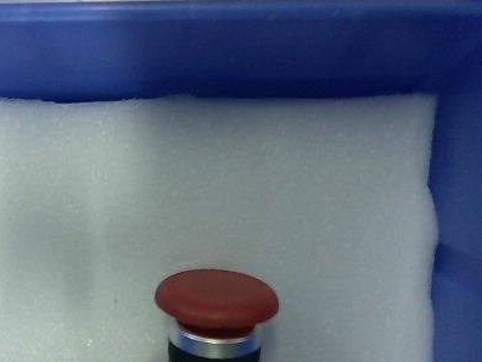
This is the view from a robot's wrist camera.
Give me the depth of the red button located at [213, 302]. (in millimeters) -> 171 millimeters
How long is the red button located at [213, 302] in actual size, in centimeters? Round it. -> 4 centimeters
